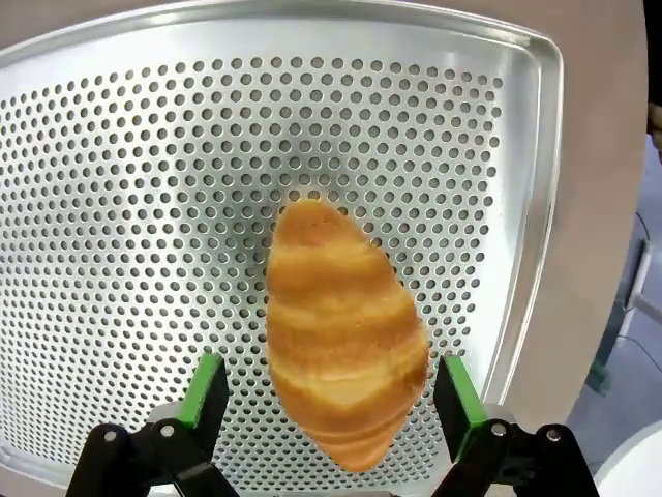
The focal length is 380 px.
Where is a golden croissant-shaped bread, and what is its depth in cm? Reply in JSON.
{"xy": [348, 342], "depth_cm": 13.1}
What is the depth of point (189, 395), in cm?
10.6
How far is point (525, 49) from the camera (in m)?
0.137
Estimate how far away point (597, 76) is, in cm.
14.5
